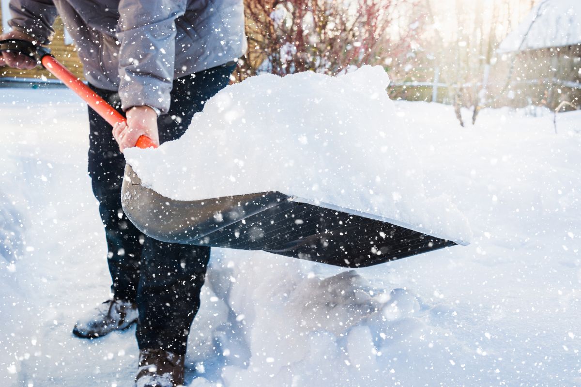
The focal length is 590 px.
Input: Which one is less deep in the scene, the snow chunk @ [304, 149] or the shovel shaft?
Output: Should be the snow chunk.
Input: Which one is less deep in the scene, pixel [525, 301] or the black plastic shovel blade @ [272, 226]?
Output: Should be the black plastic shovel blade @ [272, 226].
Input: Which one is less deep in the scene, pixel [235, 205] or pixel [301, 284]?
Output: Should be pixel [235, 205].
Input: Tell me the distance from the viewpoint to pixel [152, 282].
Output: Depth: 122 centimetres.
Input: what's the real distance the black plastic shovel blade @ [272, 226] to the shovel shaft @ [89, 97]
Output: Around 57 centimetres, point to point.
